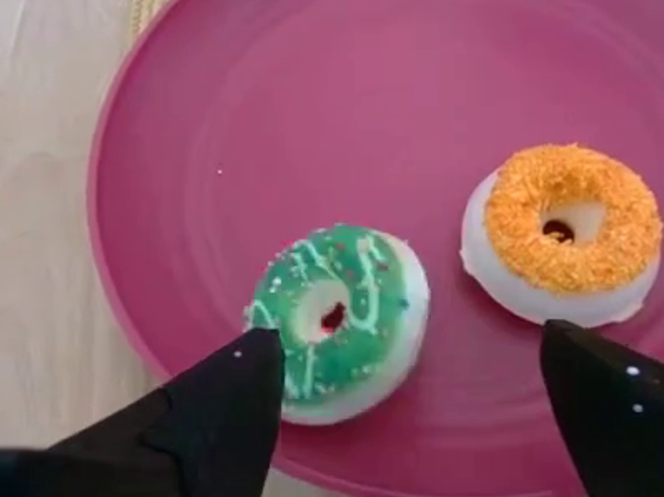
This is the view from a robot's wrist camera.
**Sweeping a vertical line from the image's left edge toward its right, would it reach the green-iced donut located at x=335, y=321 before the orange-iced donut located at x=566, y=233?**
Yes

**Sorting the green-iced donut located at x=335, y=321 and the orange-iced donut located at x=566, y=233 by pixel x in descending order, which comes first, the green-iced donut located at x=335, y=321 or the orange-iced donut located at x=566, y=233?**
The orange-iced donut

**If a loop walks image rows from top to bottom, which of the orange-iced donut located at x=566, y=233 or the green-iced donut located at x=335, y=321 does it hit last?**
The green-iced donut

